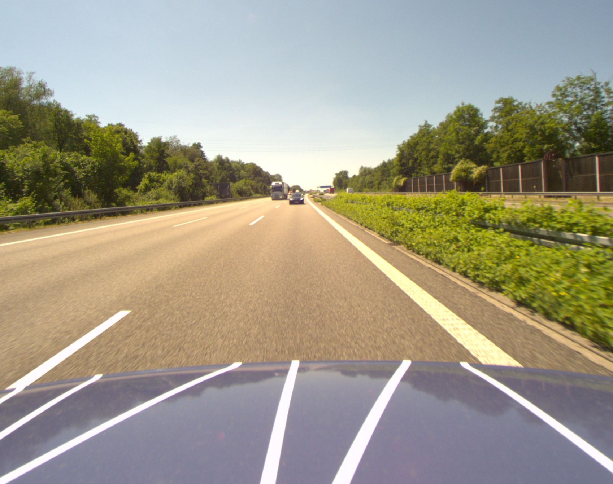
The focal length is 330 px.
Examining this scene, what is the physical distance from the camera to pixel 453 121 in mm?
48913

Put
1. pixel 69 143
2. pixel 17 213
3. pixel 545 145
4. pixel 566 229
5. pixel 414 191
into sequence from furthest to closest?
pixel 414 191
pixel 69 143
pixel 545 145
pixel 17 213
pixel 566 229

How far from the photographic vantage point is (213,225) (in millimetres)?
16745

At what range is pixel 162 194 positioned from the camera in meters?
40.1

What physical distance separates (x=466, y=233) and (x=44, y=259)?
1093 cm

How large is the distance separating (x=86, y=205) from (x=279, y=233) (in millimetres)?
19534

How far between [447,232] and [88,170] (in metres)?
29.6

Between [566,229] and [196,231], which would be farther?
[196,231]

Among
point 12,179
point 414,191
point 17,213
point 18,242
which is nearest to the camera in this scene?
point 18,242

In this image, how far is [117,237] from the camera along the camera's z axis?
1297 centimetres

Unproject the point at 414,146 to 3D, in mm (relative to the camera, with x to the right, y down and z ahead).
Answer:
(24540, -21880, 73358)

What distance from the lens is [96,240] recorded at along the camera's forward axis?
40.3 feet

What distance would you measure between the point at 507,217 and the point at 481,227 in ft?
2.09

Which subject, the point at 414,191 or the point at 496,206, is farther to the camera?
the point at 414,191

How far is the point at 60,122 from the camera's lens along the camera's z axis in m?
51.7

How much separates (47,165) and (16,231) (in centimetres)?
666

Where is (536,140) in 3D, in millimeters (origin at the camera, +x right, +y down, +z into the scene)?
(24045, -10698, 34137)

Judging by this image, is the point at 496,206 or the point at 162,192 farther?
the point at 162,192

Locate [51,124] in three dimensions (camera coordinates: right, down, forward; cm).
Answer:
(-4118, -1883, 4929)

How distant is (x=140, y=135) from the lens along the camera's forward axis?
71466 millimetres

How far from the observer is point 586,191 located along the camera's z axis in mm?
29068

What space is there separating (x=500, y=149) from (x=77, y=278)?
156 feet

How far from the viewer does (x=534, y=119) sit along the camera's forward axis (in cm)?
3773
